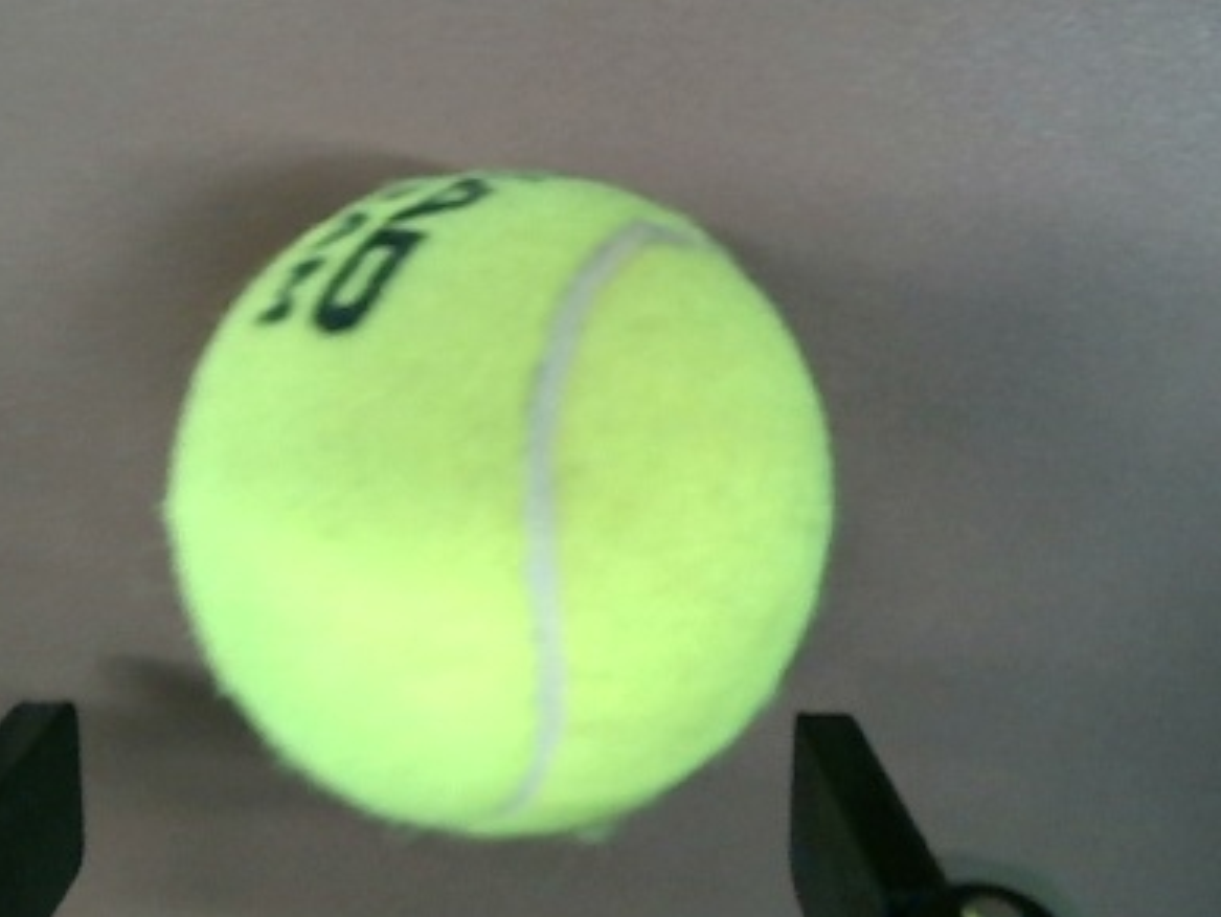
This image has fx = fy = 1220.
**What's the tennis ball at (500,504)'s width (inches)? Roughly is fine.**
3 inches

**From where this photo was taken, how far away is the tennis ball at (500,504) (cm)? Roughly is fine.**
11 centimetres

